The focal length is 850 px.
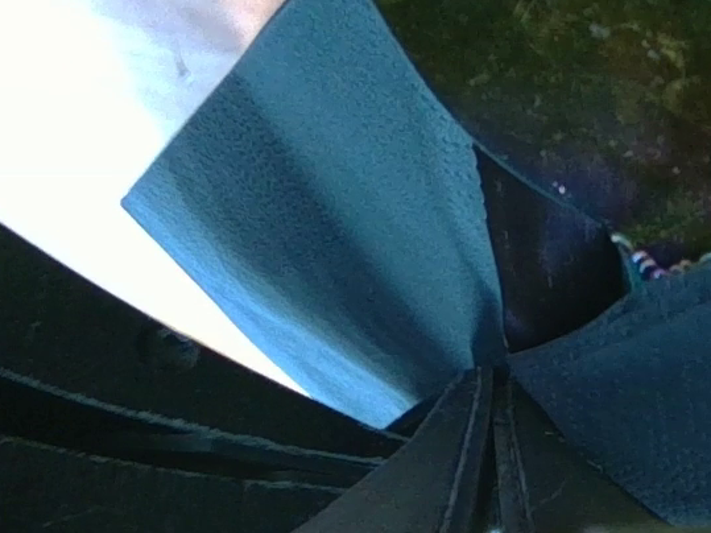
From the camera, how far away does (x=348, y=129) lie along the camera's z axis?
125mm

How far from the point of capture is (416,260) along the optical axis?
13.8cm

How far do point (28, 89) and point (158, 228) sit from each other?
4.8 cm

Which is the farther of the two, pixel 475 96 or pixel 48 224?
pixel 48 224

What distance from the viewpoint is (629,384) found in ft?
0.361

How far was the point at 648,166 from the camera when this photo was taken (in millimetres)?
86

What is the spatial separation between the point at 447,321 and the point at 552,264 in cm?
3.6

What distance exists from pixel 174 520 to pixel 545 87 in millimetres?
83

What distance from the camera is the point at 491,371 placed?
0.456 ft

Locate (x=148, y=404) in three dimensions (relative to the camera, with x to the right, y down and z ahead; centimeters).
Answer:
(-3.0, 2.0, 13.2)

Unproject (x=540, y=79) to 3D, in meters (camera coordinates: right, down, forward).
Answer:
(0.019, -0.020, 0.088)

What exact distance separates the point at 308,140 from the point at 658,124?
66mm

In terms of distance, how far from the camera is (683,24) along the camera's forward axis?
0.072m

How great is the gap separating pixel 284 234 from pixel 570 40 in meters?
0.091

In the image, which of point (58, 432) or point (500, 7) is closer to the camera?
point (500, 7)

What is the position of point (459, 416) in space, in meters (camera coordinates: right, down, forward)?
(0.015, 0.021, 0.120)

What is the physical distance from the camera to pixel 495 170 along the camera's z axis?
10.6cm

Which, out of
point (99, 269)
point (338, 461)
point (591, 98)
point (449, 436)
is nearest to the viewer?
point (591, 98)

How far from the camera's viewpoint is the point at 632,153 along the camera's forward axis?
3.37 inches

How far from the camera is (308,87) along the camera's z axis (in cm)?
12.6

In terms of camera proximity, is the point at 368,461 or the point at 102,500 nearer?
the point at 102,500

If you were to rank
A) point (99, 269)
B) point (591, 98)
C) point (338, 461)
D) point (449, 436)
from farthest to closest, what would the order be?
point (99, 269) → point (338, 461) → point (449, 436) → point (591, 98)

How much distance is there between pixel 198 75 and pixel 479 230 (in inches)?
2.38
